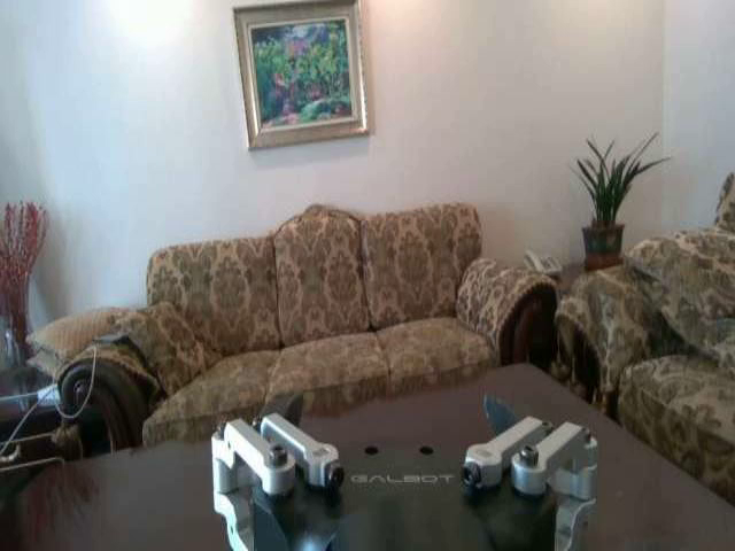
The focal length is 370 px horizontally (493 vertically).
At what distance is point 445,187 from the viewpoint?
8.734 feet

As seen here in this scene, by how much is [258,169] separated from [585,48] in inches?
95.24

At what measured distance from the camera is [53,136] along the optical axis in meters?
2.337

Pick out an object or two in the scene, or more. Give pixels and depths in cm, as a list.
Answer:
- counter (643, 482): 79.9 cm
- sofa (333, 320): 227.5 cm

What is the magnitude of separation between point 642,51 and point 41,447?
4123 millimetres

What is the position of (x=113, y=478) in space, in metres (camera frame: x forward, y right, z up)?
(1.139, -0.788, -0.452)

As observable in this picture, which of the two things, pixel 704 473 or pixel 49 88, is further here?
pixel 49 88

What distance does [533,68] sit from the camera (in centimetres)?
266.1

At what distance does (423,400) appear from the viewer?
129.5cm

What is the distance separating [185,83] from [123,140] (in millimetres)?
484

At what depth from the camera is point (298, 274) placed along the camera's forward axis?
2287 mm

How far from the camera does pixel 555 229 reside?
279.0cm

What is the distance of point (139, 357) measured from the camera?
1.771 metres

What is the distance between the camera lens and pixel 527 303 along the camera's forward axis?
1.777 metres

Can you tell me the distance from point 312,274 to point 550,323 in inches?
52.40

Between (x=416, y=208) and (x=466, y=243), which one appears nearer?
(x=466, y=243)

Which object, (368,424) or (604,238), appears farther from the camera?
(604,238)

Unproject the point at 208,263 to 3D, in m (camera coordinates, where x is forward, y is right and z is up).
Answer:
(2.231, -0.965, 0.082)
